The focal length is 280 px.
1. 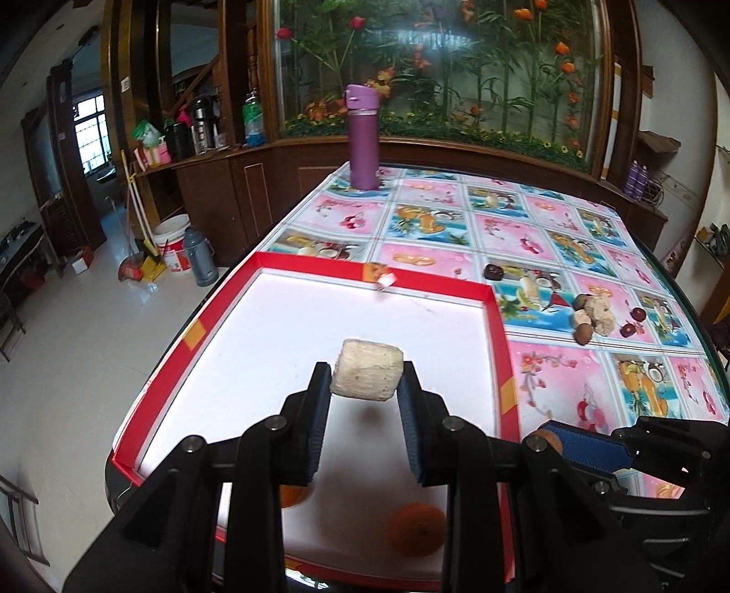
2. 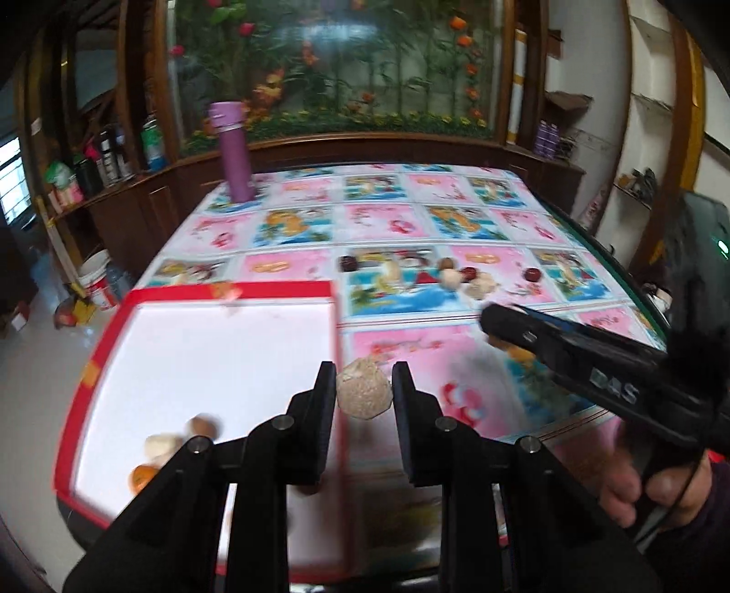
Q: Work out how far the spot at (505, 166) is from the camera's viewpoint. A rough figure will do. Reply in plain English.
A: I'd say 129 cm.
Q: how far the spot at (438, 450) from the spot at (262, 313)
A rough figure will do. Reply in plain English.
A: ~25 cm
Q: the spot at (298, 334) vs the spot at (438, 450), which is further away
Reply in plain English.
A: The spot at (298, 334) lies farther out.
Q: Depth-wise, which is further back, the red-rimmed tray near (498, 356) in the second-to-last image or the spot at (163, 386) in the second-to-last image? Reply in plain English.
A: Farther: the red-rimmed tray near (498, 356) in the second-to-last image
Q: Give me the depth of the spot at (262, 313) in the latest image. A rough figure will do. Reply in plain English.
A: 28 cm from the camera.
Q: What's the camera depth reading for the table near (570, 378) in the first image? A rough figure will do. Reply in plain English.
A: The table near (570, 378) in the first image sits about 20 cm away.
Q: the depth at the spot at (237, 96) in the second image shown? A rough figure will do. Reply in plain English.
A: Depth: 99 cm.
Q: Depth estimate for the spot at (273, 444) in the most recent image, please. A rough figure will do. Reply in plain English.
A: Its depth is about 7 cm.
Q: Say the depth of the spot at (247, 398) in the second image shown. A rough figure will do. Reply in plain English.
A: It's about 21 cm away.
